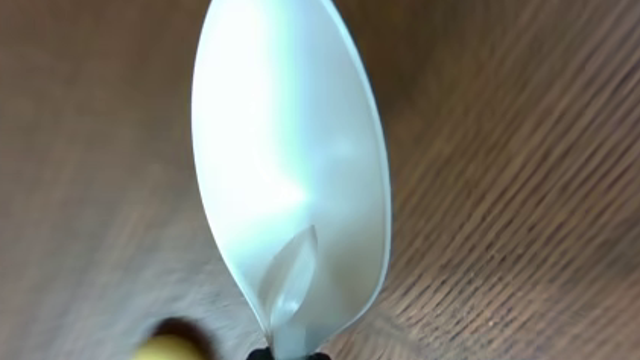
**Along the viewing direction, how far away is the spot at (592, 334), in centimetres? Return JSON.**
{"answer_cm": 11.0}

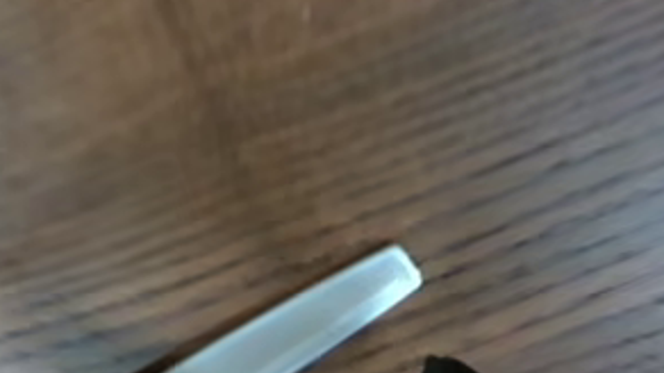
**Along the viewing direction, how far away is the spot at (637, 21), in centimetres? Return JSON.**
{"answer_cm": 10.7}

